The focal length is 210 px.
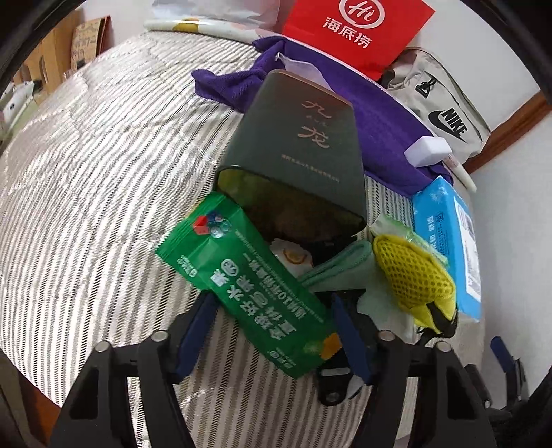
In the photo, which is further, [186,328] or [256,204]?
[256,204]

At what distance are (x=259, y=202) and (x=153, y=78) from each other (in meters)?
0.223

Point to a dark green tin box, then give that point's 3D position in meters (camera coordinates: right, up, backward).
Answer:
(303, 145), at (0.016, 0.048, -0.099)

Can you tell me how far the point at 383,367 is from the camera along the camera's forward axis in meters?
0.058

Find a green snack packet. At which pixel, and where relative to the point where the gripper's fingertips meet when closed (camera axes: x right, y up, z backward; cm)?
(255,292), offset (-0.9, 0.6, 2.0)

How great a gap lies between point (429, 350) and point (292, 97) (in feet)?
0.522

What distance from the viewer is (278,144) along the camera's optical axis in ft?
0.307

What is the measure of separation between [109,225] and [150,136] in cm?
8.3

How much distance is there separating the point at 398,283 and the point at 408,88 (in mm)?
457

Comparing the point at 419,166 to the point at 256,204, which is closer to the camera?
the point at 256,204

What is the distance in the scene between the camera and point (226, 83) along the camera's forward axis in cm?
14.7

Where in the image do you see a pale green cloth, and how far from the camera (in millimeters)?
[341, 268], 113 millimeters

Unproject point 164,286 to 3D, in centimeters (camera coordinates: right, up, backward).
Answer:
(-6.6, -2.8, -11.4)

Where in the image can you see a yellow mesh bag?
[410,275]

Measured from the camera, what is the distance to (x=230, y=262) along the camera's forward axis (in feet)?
0.357

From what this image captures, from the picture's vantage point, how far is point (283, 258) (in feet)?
0.446

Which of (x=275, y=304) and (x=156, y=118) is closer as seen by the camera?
(x=275, y=304)

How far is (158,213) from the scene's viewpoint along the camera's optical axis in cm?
12.6

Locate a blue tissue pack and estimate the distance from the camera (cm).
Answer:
(444,241), 16.3 cm

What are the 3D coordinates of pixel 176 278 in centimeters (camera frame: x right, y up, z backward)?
(-5.9, -2.4, -11.8)

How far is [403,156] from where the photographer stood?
260 millimetres

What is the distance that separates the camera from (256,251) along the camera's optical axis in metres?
0.108
